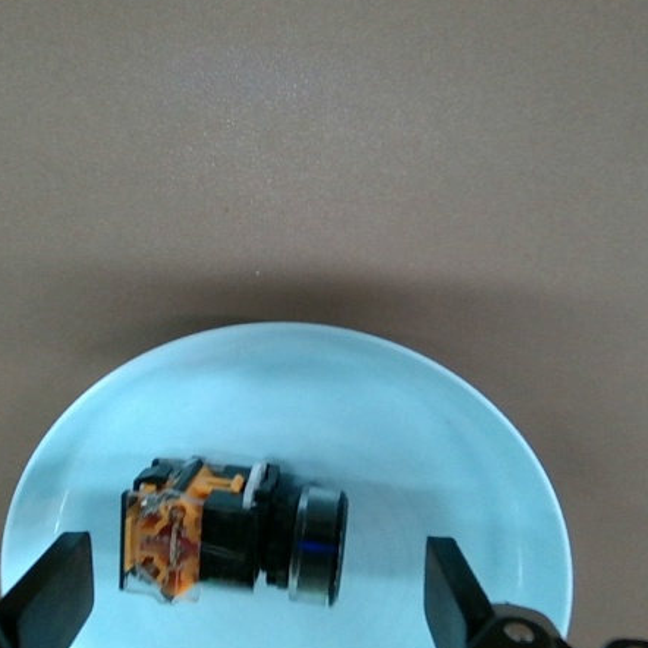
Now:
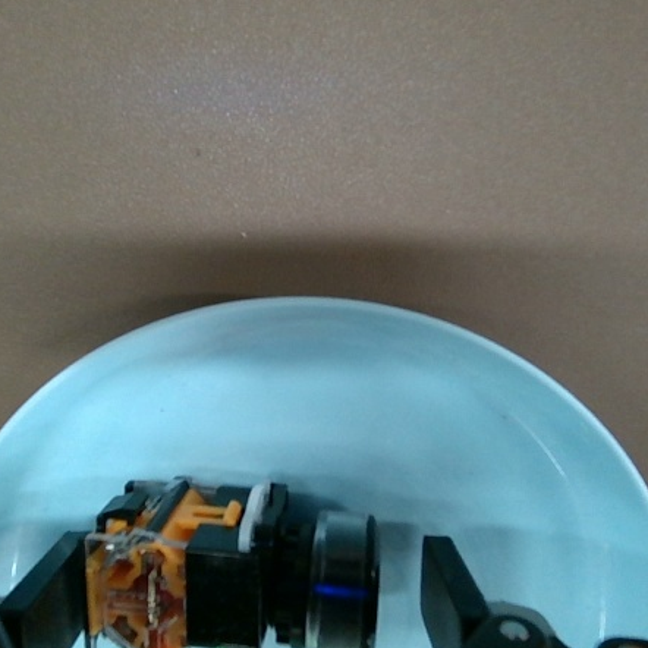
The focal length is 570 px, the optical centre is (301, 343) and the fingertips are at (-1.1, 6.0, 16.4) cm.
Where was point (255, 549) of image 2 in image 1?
[255, 508]
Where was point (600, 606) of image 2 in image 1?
[518, 574]
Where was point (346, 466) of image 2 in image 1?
[325, 454]
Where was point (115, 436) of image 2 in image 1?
[147, 422]
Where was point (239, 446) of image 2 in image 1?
[243, 434]
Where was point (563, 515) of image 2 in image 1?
[490, 502]
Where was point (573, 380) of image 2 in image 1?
[501, 397]
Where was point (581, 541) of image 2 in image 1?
[504, 524]
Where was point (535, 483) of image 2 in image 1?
[469, 474]
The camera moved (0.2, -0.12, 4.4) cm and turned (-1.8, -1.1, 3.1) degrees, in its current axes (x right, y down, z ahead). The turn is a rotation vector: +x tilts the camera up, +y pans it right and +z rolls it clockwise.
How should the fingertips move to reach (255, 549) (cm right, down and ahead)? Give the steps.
Same point in image 1: (255, 508)
Lens distortion: small
Without the rotation = (255, 508) rotated by (1.8, 1.1, -3.1) degrees = (275, 491)
Parallax in y = 491 - 549 = -58 px
Pixels from centre = 491 - 343 = 148 px
Depth = (focal length × move down - pixels from centre × move ahead) / parallax = (570 × (-0.12) - 148 × 4.4) / (-58) = (-68.4 - 651.2) / (-58) = -719.6 / (-58) = 12.4 cm
Right of the camera = (x - centre x) × depth / focal length = (255 - 301) × 12.4 / 570 = -1.0 cm
Down from the camera = (y - centre y) × depth / focal length = (549 - 343) × 12.4 / 570 = 4.5 cm
From the fingertips = (right, down, depth) - fingertips = (-1.0, 4.5, 12.4) - (-1.1, 6.0, 16.4) = (0.1, -1.5, -4.0) cm
Would the fingertips close on that exact spot? no
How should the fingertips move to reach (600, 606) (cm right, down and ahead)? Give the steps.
Same point in image 1: (518, 574)
Lens distortion: small
Without the rotation = (518, 574) rotated by (1.8, 1.1, -3.1) degrees = (540, 543)
Parallax in y = 543 - 606 = -63 px
Pixels from centre = 543 - 343 = 200 px
Depth = (focal length × move down - pixels from centre × move ahead) / parallax = (570 × (-0.12) - 200 × 4.4) / (-63) = (-68.4 - 880) / (-63) = -948.4 / (-63) = 15.1 cm
Right of the camera ≈ 8.1 cm
Down from the camera ≈ 7.0 cm
From the fingertips = (right, down, depth) - fingertips = (8.1, 7.0, 15.1) - (-1.1, 6.0, 16.4) = (9.2, 1.0, -1.3) cm
Would the fingertips close on that exact spot? no
